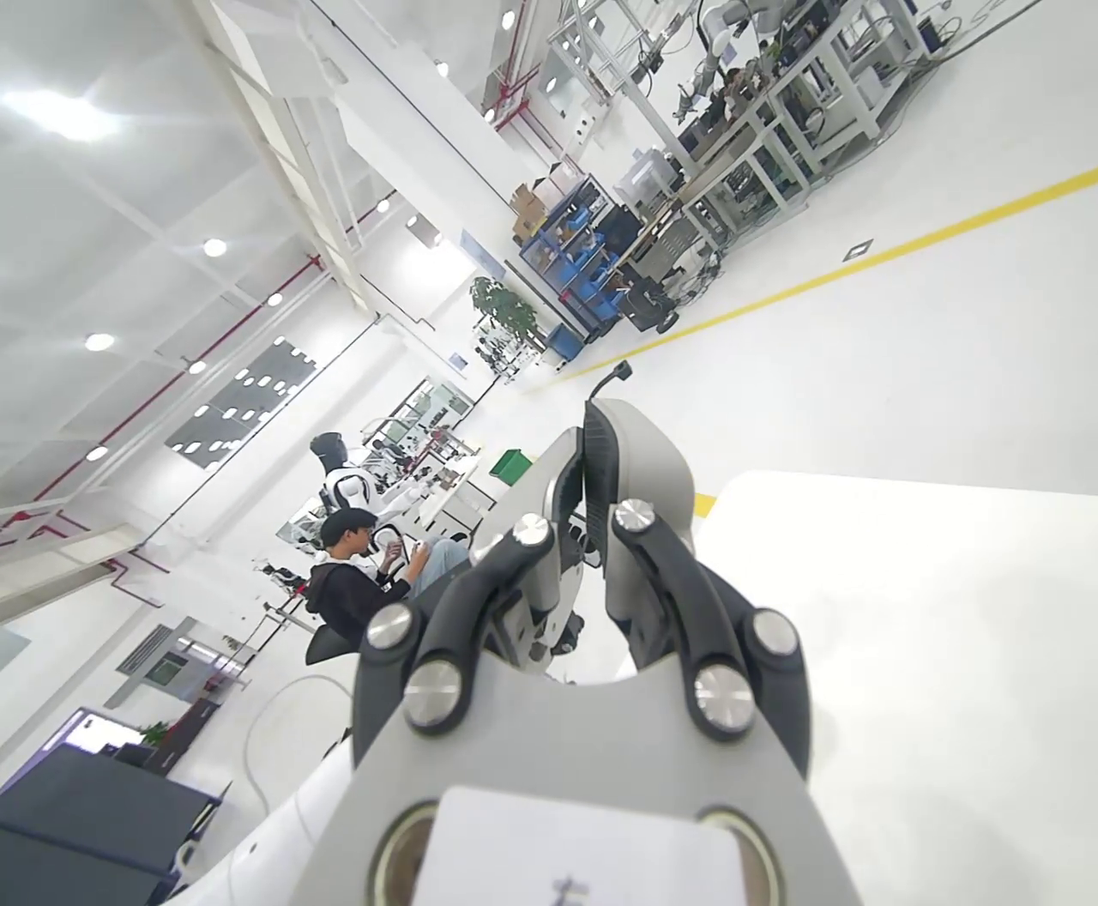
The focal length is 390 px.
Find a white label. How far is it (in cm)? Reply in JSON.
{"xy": [497, 848], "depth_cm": 4.4}
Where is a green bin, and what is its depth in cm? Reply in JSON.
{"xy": [512, 463], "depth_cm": 263.4}
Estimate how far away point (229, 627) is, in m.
5.30
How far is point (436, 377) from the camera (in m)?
6.72
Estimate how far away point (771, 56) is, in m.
2.95
